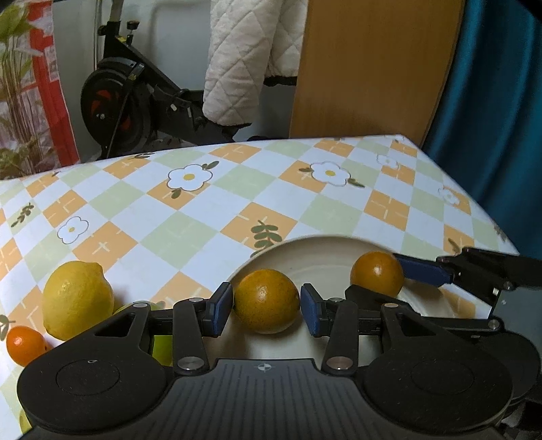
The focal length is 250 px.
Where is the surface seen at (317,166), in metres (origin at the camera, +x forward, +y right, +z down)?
(0.331, 0.071, -0.085)

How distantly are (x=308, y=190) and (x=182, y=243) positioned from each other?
154 millimetres

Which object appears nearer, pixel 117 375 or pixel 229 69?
pixel 117 375

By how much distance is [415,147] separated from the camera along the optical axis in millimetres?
443

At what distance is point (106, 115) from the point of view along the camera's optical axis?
2.995ft

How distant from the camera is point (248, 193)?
0.921 ft

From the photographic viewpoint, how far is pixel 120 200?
0.259 meters

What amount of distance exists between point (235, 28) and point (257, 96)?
210 mm

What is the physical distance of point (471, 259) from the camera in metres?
0.145

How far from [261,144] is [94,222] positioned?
9.90 inches

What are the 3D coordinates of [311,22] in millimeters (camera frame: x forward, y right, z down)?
(361, 89, -399)

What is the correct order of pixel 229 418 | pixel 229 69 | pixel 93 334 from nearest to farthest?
pixel 229 418 → pixel 93 334 → pixel 229 69

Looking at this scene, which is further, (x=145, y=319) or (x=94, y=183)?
(x=94, y=183)

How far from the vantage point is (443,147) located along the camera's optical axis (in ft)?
1.441

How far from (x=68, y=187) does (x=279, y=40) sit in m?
0.590

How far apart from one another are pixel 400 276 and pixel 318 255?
7.0 cm

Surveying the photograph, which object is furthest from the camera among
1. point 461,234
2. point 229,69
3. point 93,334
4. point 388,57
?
point 229,69

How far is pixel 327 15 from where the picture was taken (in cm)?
34.2

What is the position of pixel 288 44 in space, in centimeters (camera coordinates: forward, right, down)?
(53.5, 6.2, -48.8)

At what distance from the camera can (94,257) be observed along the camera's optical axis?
20.3 centimetres

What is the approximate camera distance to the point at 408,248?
0.789 ft

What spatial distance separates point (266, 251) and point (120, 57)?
1.085 meters

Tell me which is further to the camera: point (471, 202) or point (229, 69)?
point (229, 69)
